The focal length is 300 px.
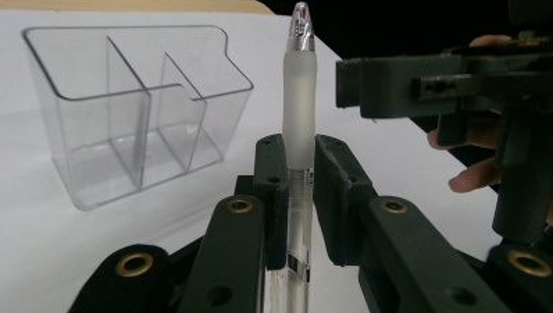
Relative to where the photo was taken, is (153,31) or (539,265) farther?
(153,31)

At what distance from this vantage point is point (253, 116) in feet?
1.14

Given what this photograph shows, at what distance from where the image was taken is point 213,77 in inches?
9.56

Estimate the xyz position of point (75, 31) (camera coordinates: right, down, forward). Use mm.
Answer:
(-115, -72, 171)

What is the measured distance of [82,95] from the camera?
19.2 centimetres

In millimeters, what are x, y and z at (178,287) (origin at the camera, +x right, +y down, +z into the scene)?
(-21, 28, 64)

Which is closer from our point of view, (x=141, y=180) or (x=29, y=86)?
(x=141, y=180)

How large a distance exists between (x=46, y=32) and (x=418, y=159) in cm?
42.7

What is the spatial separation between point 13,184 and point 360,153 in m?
0.34

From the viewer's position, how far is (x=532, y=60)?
11.5cm

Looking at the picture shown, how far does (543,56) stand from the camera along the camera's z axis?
4.42 inches

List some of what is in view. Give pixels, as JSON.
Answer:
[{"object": "clear pen", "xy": [298, 117]}]

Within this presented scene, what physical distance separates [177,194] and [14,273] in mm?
107

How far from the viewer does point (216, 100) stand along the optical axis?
0.679ft

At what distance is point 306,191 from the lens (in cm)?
9.8

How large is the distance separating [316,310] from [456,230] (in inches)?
8.87

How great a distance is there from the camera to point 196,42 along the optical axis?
0.761ft

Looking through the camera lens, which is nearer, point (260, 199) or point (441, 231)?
point (260, 199)
